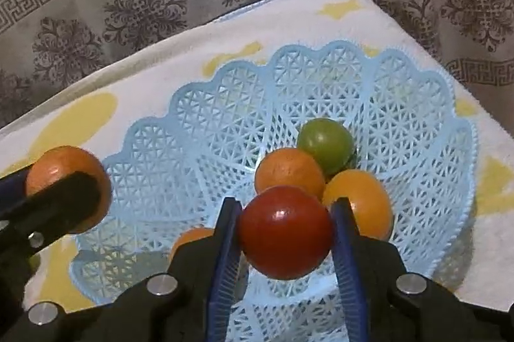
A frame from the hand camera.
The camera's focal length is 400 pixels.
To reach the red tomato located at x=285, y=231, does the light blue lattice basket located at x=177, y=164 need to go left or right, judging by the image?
right
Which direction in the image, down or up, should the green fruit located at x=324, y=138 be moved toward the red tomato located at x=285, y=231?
down
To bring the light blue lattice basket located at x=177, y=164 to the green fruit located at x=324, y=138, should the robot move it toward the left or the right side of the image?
right
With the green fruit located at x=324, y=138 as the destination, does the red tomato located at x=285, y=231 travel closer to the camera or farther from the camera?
farther
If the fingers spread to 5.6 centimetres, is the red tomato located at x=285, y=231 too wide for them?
nope
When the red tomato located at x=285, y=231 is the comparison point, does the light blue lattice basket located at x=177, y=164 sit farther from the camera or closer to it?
farther
